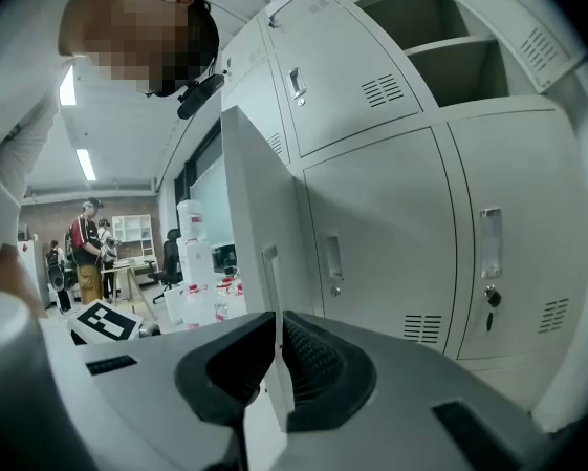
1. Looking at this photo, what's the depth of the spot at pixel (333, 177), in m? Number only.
0.306
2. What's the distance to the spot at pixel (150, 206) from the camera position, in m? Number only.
3.258
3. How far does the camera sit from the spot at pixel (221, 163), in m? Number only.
1.929
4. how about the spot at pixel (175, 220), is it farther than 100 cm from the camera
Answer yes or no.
yes
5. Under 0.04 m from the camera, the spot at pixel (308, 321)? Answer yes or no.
no
